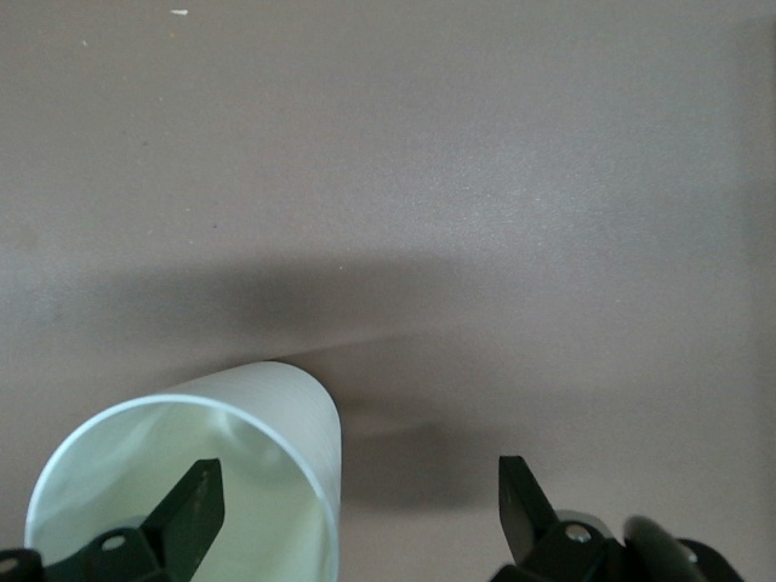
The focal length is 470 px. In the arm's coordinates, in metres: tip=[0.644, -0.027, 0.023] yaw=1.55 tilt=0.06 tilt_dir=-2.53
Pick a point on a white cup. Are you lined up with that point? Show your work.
White cup: at (262, 417)
Where the gripper would land: (359, 463)
Error right in the image ≈ -0.018 m
Error up in the image ≈ 0.034 m
Image right, in the arm's axes = (cos(yaw), sin(yaw)) = (cos(1.55), sin(1.55)) = (0.021, 1.000)
Image up, in the arm's axes = (-sin(yaw), cos(yaw)) = (-1.000, 0.021)
Move = error right × image right + error up × image up = -0.018 × (0.021, 1.000) + 0.034 × (-1.000, 0.021) = (-0.034, -0.017) m
Goal = tip + move = (0.644, -0.027) + (-0.034, -0.017) = (0.610, -0.044) m
Length of the move = √((-0.034)² + (-0.017)²) = 0.038 m
Lined up (within 0.02 m)? 0.038 ≥ 0.02, so no
